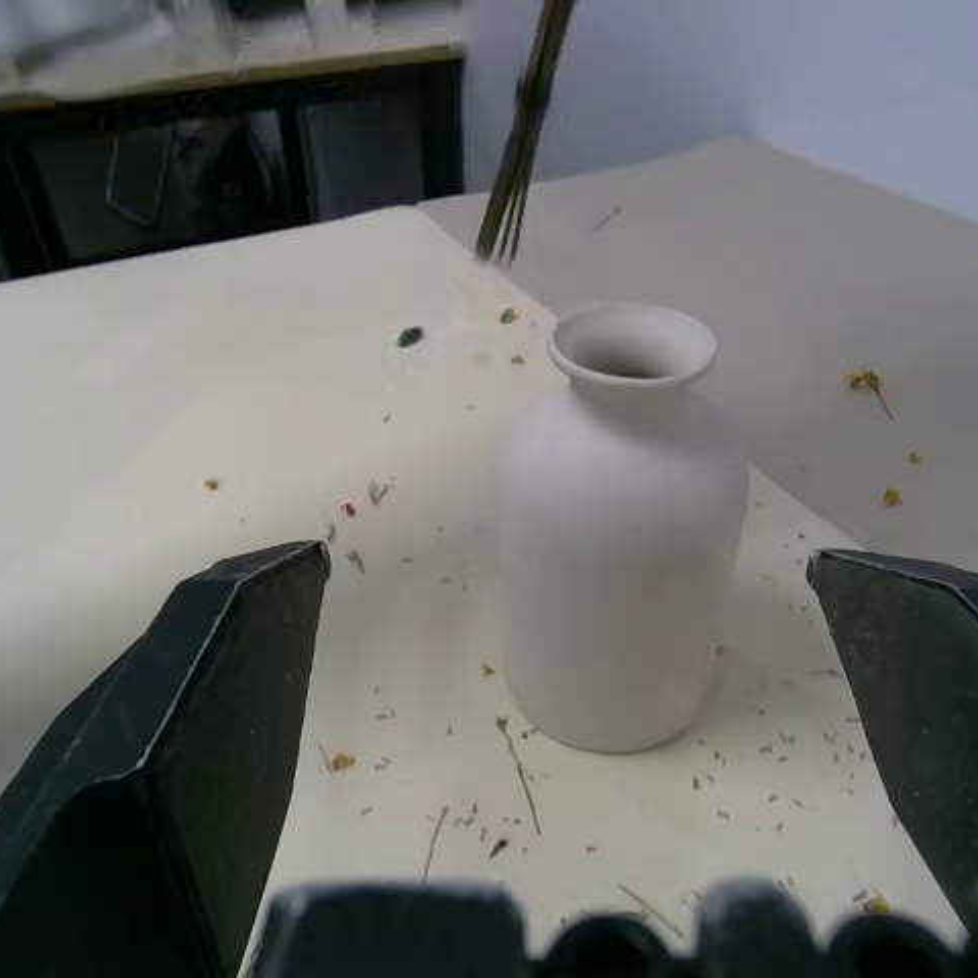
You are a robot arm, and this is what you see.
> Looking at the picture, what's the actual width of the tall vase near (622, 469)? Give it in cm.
Approximately 7 cm.
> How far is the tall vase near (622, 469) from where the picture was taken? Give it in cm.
The camera is 21 cm from the tall vase near (622, 469).
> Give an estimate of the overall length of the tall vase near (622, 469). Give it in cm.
Roughly 15 cm at its longest.
